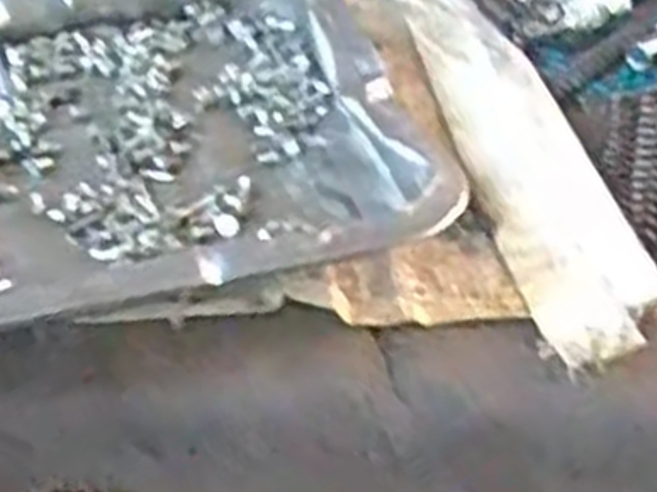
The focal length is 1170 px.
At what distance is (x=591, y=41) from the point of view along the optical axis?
1.710 ft

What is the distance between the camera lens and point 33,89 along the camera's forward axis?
455 mm

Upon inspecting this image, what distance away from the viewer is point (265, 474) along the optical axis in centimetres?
37.6

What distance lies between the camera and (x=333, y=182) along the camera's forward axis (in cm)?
42.8

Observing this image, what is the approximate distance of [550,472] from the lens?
39.1cm

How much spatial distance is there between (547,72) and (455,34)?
0.04 meters

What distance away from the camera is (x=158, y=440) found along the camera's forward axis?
36.9 cm

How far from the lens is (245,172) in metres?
0.43

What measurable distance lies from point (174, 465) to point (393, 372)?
0.08 metres

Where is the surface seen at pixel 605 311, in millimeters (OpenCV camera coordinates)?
(91, 22, 401)

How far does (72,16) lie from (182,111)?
73mm

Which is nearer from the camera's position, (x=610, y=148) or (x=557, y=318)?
(x=557, y=318)

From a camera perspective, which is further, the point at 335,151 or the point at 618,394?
the point at 335,151

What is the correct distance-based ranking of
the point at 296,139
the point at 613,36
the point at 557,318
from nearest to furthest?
the point at 557,318 < the point at 296,139 < the point at 613,36

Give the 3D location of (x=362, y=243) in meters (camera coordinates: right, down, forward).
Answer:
(0.010, -0.001, 0.373)

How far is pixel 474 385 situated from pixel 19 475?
0.493 ft

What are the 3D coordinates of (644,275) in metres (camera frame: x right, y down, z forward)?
(0.106, 0.010, 0.409)

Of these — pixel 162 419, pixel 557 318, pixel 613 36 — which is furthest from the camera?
pixel 613 36

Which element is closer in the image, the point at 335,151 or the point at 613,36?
the point at 335,151

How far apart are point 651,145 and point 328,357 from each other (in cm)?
17.0

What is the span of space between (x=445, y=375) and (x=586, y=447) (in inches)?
2.02

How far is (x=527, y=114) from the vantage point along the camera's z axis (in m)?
0.47

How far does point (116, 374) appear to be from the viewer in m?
0.36
